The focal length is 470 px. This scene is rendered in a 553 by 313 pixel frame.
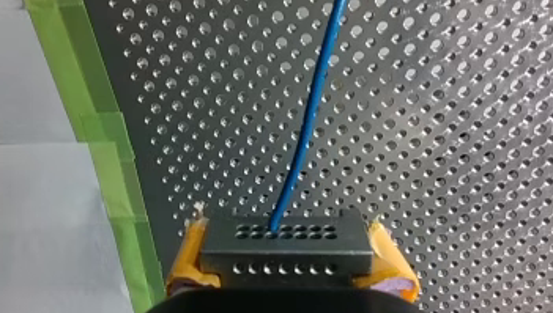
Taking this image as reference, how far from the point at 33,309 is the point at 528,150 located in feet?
1.814

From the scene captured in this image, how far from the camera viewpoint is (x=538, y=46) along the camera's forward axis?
367 millimetres

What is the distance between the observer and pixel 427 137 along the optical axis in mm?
406

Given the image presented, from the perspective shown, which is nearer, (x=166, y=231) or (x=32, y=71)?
(x=32, y=71)

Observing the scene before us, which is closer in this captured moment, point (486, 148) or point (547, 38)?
point (547, 38)

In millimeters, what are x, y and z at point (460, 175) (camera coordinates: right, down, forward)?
(162, 17, 417)

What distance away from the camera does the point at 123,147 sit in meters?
0.441

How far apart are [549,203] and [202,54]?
0.330m

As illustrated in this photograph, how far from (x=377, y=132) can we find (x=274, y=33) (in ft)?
0.397

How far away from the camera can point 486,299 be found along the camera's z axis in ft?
1.535

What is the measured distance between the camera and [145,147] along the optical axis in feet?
1.439

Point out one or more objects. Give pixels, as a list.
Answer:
- dark connector (290, 266)

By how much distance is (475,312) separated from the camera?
1.567 feet

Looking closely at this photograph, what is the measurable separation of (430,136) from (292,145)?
0.391 feet

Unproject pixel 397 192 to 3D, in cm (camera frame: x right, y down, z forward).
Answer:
(11.0, 3.3, 43.0)

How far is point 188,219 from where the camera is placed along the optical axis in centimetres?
46.7

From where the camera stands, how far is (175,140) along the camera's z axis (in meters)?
0.434

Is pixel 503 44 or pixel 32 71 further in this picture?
pixel 32 71
